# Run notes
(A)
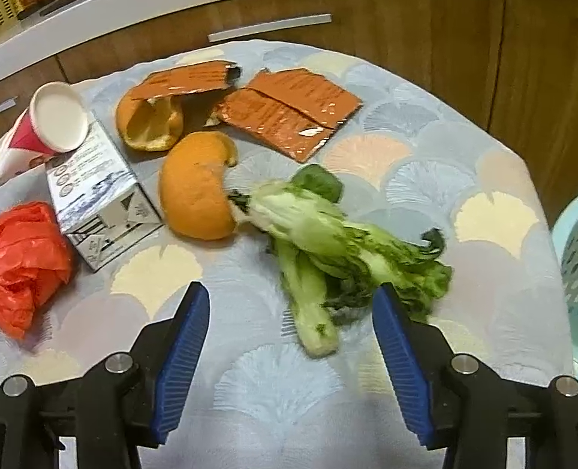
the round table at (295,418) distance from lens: 0.142 meters
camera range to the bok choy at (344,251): 0.148 meters
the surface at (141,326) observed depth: 0.181 meters
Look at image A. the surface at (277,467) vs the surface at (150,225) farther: the surface at (150,225)
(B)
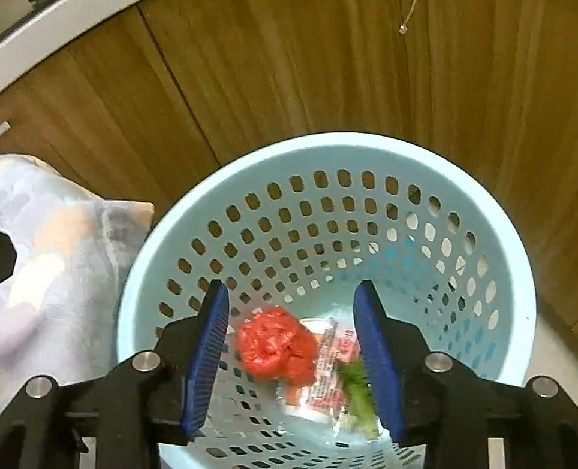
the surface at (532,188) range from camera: 0.560 meters
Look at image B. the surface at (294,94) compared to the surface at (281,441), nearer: the surface at (281,441)
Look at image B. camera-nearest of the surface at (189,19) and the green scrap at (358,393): the green scrap at (358,393)
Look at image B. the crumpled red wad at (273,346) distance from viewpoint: 0.355 meters
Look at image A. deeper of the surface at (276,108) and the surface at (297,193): the surface at (276,108)
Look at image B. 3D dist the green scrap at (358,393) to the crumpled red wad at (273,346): 0.103 meters
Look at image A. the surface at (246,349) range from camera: 0.166 meters
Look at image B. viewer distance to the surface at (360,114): 0.659 meters
